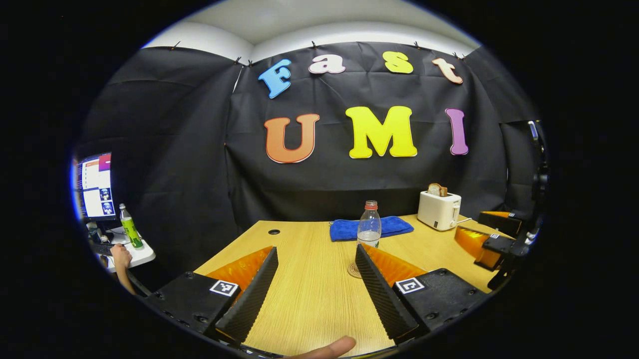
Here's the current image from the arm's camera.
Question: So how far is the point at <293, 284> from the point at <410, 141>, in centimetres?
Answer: 79.3 centimetres

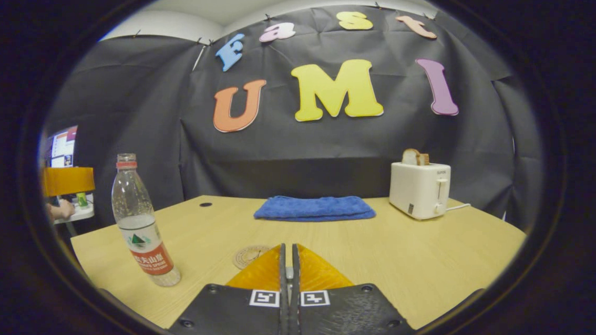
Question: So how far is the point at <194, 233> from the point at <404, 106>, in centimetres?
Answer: 86.0 centimetres

